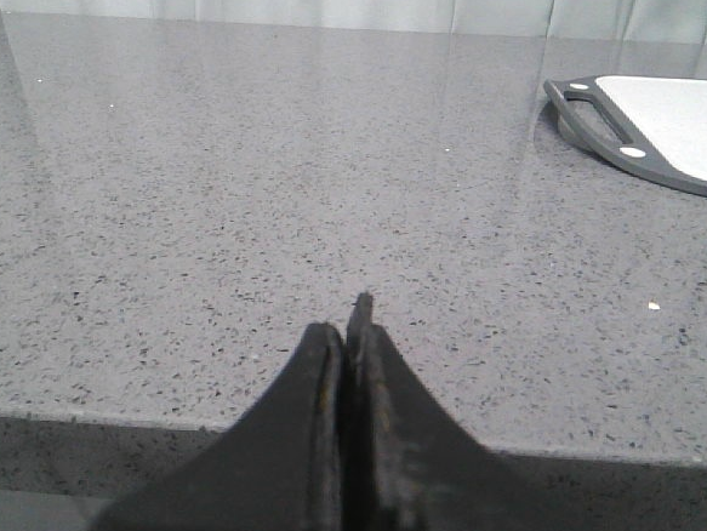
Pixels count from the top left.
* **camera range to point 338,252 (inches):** 10.9
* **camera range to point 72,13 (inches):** 29.0
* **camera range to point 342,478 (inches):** 4.1
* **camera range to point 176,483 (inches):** 2.6
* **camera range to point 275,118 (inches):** 17.2
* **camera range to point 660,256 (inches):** 11.2
